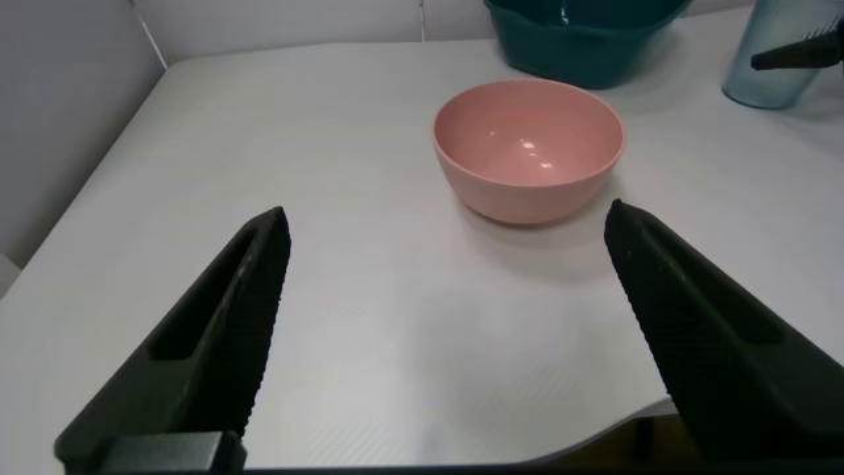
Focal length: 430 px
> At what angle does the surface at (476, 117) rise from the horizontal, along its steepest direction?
71°
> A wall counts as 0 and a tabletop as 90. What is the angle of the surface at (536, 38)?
24°
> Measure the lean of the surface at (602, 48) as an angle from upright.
24°
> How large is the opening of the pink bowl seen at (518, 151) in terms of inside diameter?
0.147 metres
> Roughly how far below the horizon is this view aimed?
47°
